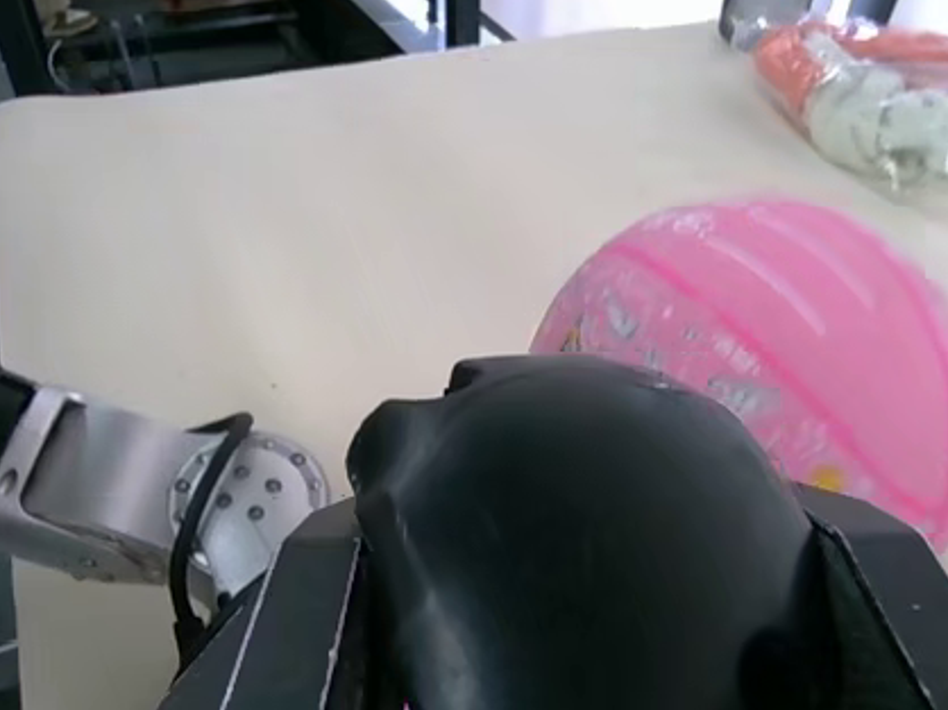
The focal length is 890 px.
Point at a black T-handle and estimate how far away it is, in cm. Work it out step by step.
Pixel: (572, 597)
Edges: (379, 623), (808, 561)
Span in pixels = √((808 - 379)² + (623 - 561)²) = 433 px
Real span ≈ 3.7 cm
Depth = focal length · real span / span in pixels = 890 · 3.7 / 433 = 7.6 cm
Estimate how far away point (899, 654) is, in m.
0.064
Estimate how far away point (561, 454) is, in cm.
7.5
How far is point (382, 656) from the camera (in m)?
0.076
